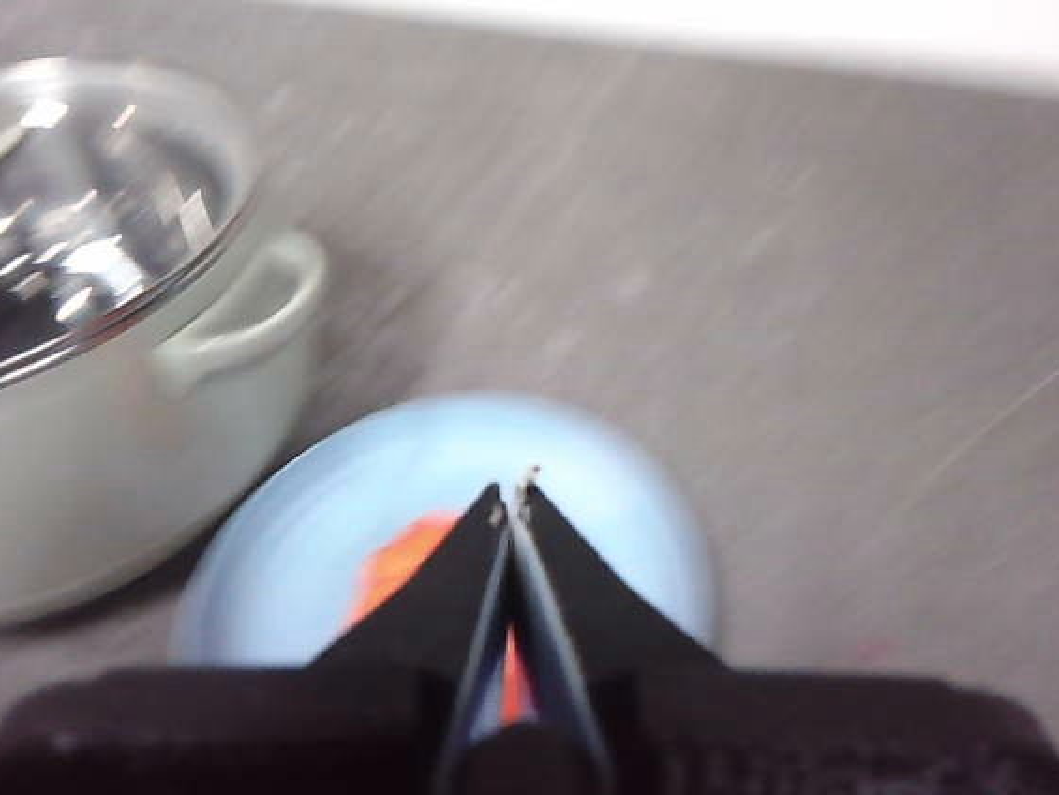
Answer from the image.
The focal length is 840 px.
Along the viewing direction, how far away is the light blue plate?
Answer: Roughly 360 mm.
